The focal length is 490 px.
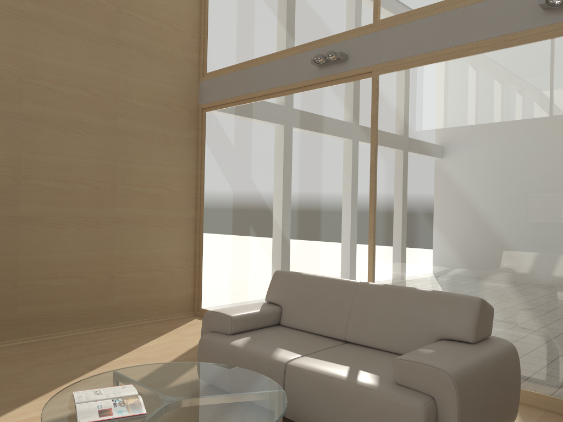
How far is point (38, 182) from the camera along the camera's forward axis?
4872 mm

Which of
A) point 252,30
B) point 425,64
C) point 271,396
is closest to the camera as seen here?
point 271,396

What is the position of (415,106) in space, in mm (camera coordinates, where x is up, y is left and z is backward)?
(885, -1138, -4143)

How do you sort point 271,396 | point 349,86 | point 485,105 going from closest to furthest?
point 271,396, point 485,105, point 349,86

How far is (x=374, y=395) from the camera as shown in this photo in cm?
255

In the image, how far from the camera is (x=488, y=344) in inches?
115

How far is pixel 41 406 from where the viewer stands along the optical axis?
327 centimetres

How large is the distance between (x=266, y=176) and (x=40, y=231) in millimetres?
2384

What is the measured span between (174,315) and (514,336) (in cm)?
393

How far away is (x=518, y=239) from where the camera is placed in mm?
3548

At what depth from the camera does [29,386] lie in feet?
11.9

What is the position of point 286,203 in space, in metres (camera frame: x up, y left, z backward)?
(0.09, -0.06, -5.20)

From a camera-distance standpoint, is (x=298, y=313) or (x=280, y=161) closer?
(x=298, y=313)

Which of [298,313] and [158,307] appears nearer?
[298,313]

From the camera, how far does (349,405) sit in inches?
104

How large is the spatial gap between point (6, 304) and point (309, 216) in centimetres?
306

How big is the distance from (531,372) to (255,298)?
291 centimetres

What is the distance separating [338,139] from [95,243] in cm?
283

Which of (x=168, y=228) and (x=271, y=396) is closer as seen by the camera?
(x=271, y=396)

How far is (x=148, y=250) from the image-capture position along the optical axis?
5770 mm

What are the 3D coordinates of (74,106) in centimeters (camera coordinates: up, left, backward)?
(109, 217, -512)

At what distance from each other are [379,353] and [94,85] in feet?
13.4

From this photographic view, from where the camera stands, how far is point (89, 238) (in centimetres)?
526
